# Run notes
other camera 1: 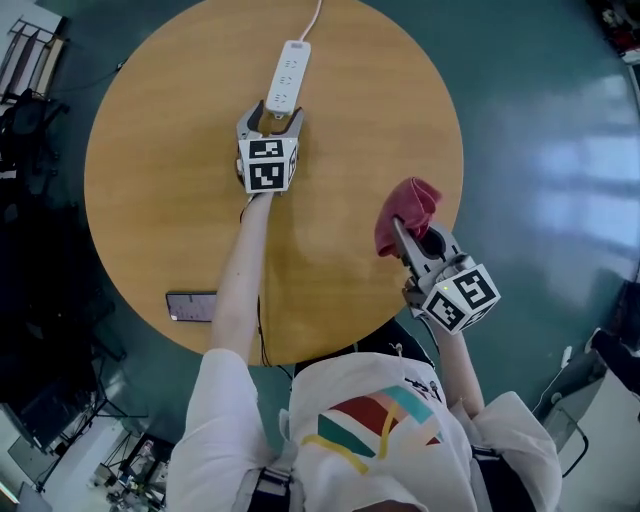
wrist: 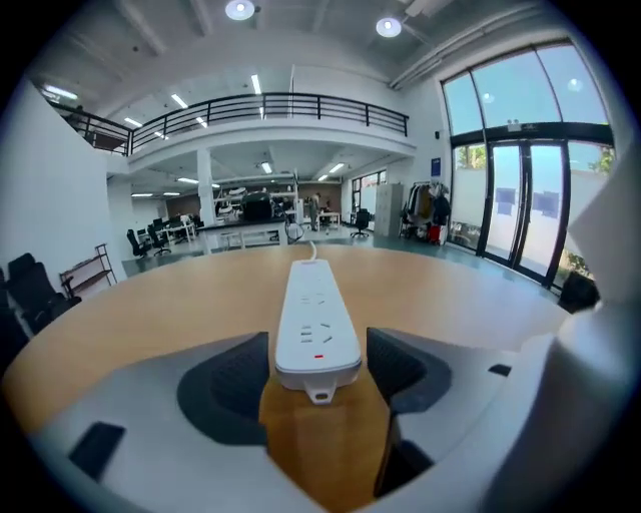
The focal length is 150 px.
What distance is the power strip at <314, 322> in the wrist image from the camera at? Approximately 0.10 meters.
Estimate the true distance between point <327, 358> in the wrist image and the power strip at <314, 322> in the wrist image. Approximately 0.03 meters.
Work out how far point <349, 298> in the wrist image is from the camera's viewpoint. Approximately 0.20 meters.
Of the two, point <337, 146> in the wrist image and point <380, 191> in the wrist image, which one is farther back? Point <380, 191> in the wrist image.
